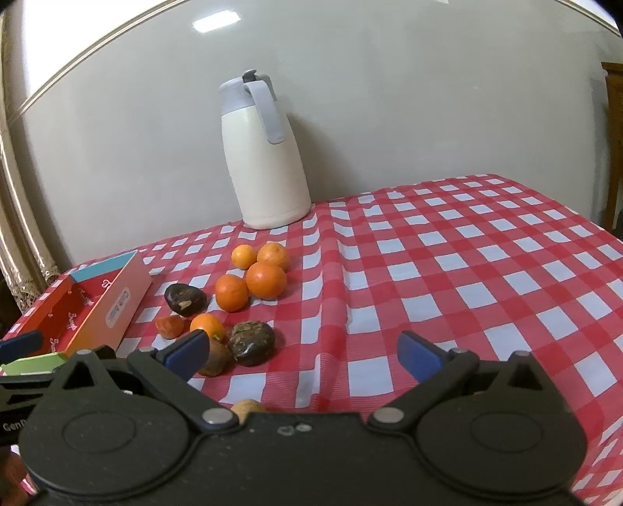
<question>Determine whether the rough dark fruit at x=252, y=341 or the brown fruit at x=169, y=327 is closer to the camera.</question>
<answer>rough dark fruit</answer>
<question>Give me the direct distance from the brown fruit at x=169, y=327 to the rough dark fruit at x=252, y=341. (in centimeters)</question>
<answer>11.0</answer>
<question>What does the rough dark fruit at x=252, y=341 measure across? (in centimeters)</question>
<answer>3.9</answer>
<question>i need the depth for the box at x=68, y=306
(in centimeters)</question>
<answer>36.5</answer>
